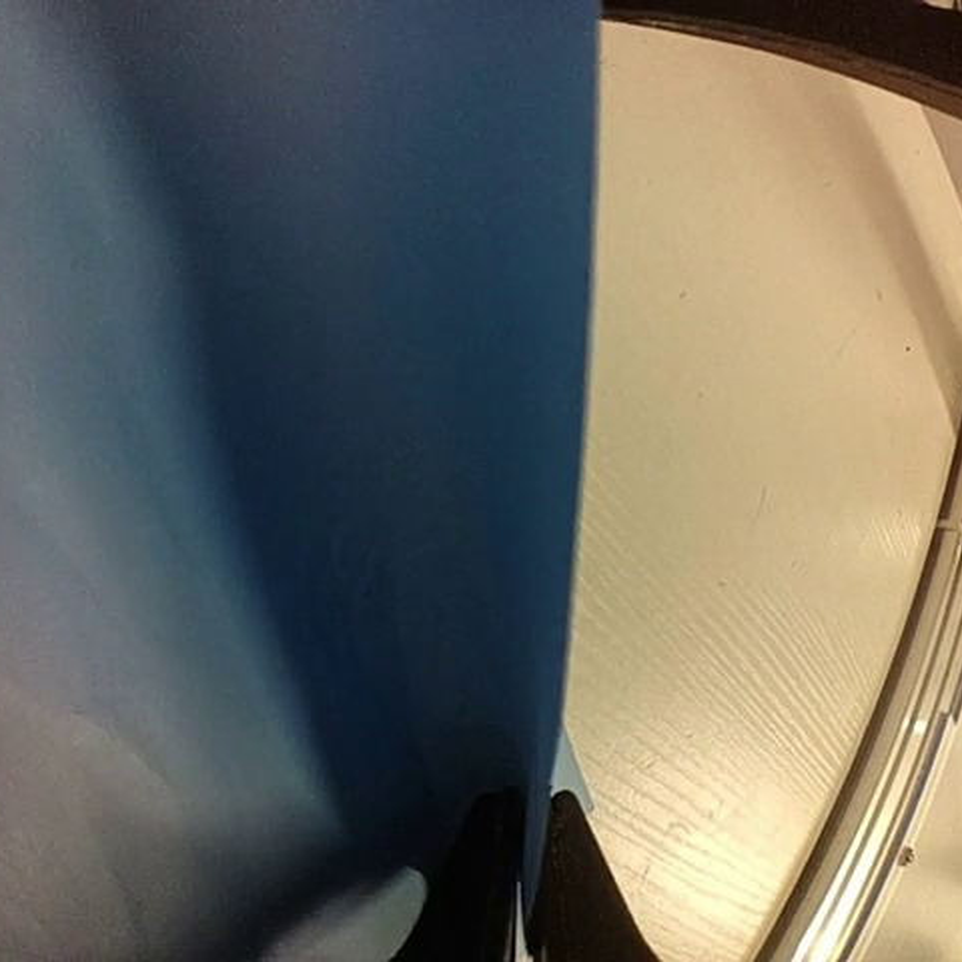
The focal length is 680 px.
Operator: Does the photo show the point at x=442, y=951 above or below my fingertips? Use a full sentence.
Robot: The point at x=442, y=951 appears below the fingertips in the photo.
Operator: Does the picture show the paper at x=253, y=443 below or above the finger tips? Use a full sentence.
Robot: The paper at x=253, y=443 appears above the finger tips in the picture.
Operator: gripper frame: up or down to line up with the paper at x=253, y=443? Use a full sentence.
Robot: For pointing at the paper at x=253, y=443, the required vertical shift in the tool frame is up.
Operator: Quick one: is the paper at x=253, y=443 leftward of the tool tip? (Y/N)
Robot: Y
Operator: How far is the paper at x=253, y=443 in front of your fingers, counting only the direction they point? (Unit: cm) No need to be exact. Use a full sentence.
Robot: In the pointing direction, the distance still to close between the jaws and the paper at x=253, y=443 is 5 centimetres.
